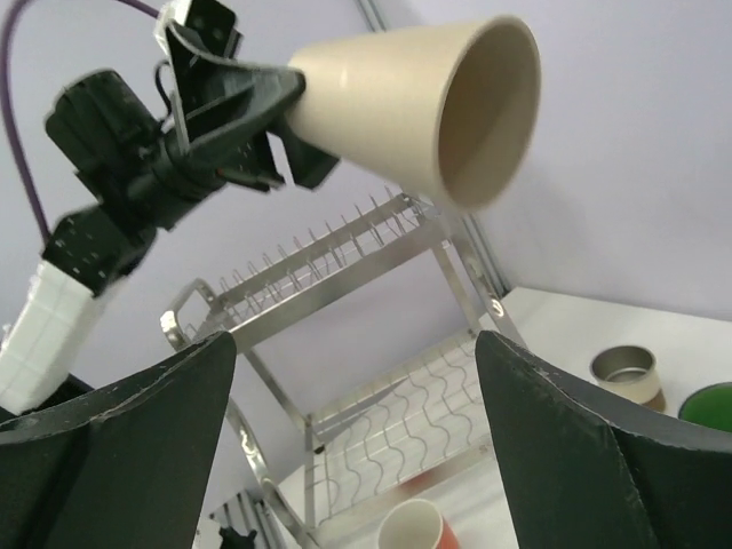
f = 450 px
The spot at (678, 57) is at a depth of 52.3 cm.
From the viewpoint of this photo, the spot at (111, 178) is 35.5 cm away.
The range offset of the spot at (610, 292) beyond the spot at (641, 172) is 18.4 cm.
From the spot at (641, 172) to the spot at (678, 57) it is 16.2 cm.
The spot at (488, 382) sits 13.6 cm from the camera.
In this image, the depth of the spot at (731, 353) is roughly 61.0 cm.
